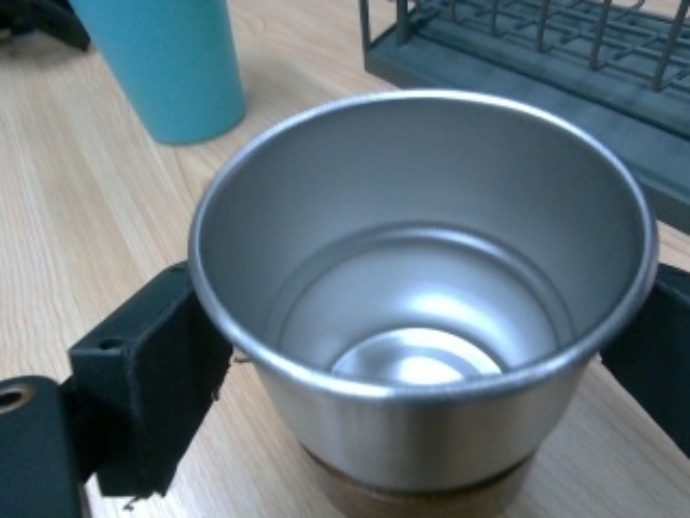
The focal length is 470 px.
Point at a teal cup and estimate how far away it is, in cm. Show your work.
Position in the image: (162, 39)
Edges: (115, 75), (234, 53)
Span in the image = sqrt((234 - 115)**2 + (75 - 53)**2) = 121 px
Real span ~ 6.1 cm
Distance = focal length * real span / span in the image = 470 * 6.1 / 121 = 23.7 cm
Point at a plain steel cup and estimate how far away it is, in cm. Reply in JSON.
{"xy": [423, 236], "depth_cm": 12.8}
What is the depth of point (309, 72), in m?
0.319
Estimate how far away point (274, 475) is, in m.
0.133
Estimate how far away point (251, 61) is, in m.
0.342
